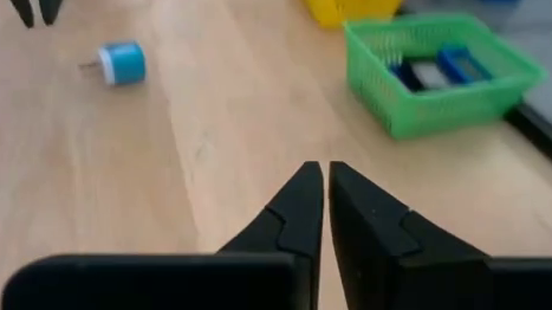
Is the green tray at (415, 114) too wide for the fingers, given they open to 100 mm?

yes

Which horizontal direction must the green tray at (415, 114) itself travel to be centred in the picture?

left

